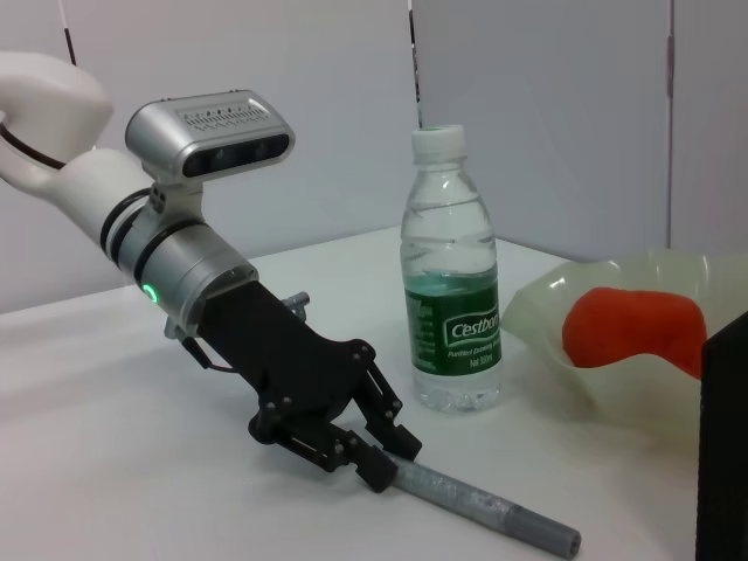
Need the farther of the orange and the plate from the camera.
The plate.
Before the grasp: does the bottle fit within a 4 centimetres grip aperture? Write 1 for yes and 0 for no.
0
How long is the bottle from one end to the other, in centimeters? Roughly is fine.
About 18 centimetres.
